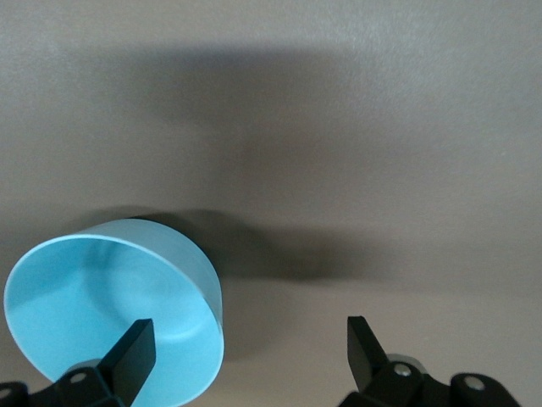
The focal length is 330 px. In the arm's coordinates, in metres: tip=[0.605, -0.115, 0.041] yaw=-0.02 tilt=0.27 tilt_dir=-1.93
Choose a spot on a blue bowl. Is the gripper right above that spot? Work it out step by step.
Blue bowl: pixel (102, 315)
Where the gripper would land: (261, 276)
Gap right in the picture: about -0.109 m
Gap up in the picture: about -0.033 m
Picture right, in the arm's axes = (cos(yaw), sin(yaw)) = (cos(-0.02), sin(-0.02)) = (1.000, -0.020)
Picture up, in the arm's axes = (-sin(yaw), cos(yaw)) = (0.020, 1.000)
Move = gap right * picture right + gap up * picture up = -0.109 * (1.000, -0.020) + (-0.033) * (0.020, 1.000) = (-0.110, -0.031) m
New position = tip + move = (0.605, -0.115) + (-0.110, -0.031) = (0.495, -0.146) m
Length of the move = sqrt((-0.110)^2 + (-0.031)^2) = 0.114 m
Lined up (within 0.02 m)? 0.114 >= 0.02, so no
